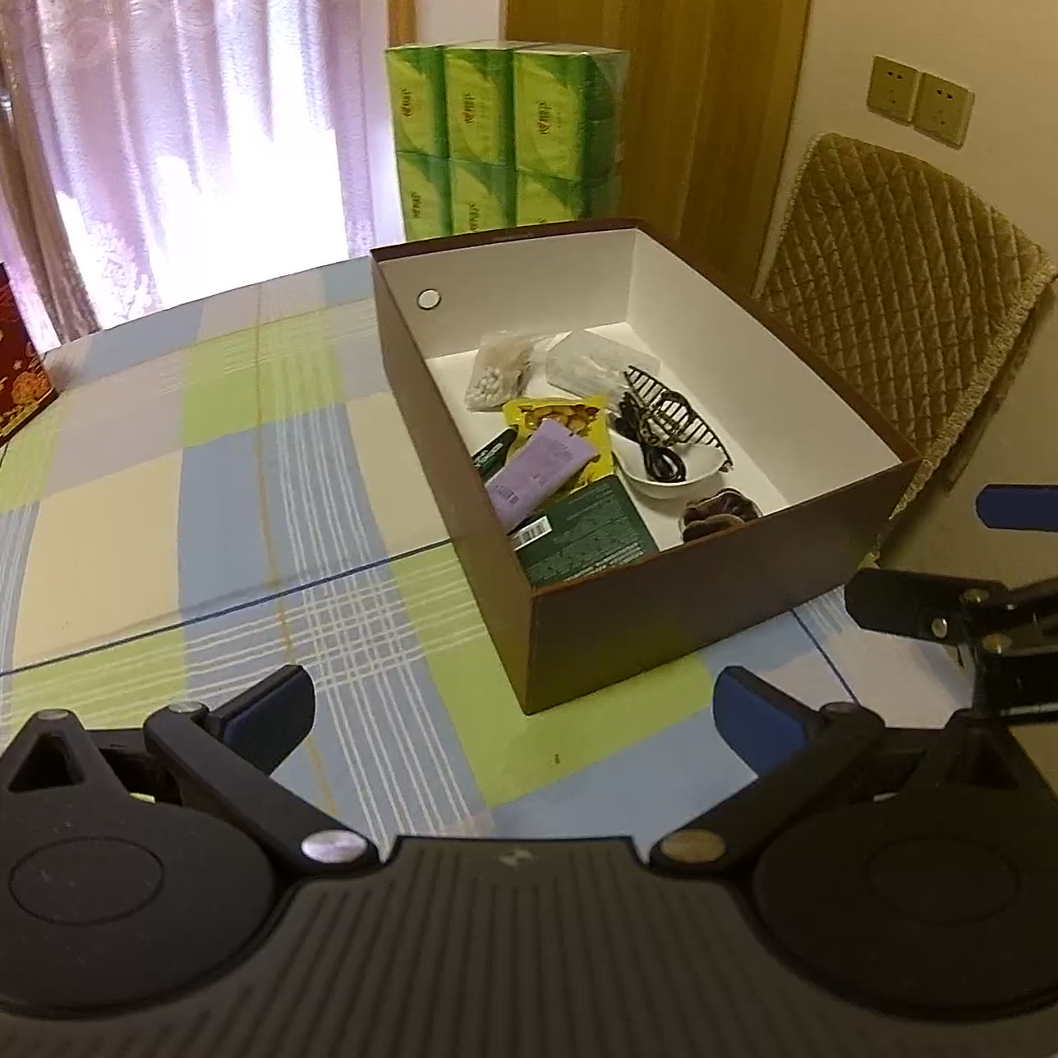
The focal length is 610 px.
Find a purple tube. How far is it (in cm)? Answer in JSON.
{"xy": [540, 473], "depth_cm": 39.4}
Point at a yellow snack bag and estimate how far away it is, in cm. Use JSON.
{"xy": [568, 416], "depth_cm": 44.0}
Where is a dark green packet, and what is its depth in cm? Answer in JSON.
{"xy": [585, 539], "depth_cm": 36.3}
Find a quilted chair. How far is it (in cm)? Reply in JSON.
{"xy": [905, 280], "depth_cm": 63.6}
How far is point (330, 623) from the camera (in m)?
0.353
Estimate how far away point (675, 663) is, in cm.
33.9
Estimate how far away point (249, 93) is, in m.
1.033
